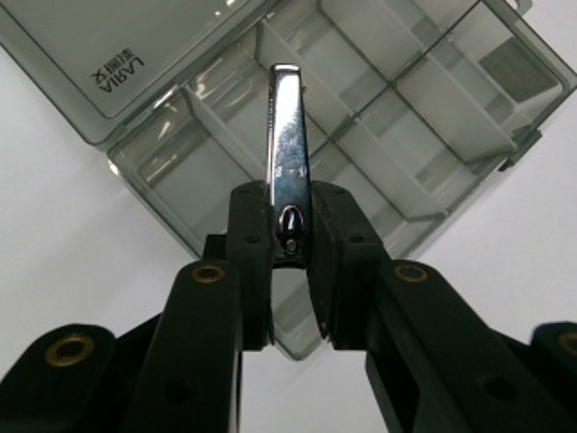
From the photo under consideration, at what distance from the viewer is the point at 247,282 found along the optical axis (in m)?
0.08

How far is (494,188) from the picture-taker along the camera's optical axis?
9.31 inches

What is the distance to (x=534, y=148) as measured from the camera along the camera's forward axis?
242mm

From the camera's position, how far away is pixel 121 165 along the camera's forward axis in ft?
0.57

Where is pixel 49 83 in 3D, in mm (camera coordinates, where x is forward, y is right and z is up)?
(192, -123, 68)

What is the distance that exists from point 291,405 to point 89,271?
131mm

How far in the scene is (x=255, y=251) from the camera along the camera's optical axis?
0.08 m

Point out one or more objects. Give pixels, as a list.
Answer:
- shiny metal nail clipper (287, 136)

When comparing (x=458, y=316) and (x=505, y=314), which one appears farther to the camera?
(x=505, y=314)

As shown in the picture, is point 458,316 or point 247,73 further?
point 247,73

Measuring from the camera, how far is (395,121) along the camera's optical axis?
0.23 meters

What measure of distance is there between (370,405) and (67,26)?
263mm

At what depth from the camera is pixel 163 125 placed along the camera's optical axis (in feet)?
0.69

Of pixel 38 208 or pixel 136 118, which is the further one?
pixel 38 208

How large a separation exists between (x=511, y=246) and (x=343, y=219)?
18.7 centimetres

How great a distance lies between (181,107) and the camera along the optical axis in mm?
209

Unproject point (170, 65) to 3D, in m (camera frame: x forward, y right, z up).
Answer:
(0.198, -0.061, 0.078)

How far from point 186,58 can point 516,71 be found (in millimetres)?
177
